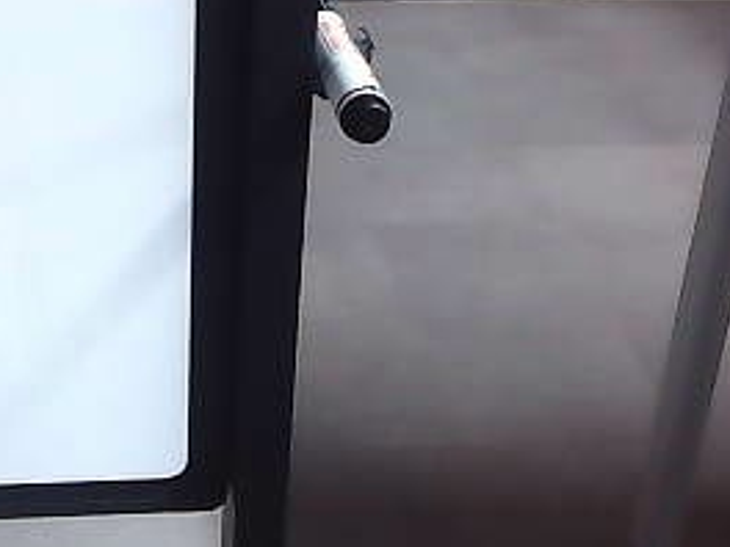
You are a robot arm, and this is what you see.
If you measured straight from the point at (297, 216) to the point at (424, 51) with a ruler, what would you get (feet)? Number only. 8.6
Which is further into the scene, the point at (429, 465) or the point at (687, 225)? point at (687, 225)
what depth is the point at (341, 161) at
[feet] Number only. 7.9
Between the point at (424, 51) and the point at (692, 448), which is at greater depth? point at (424, 51)
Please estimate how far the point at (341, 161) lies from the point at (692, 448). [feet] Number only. 3.8
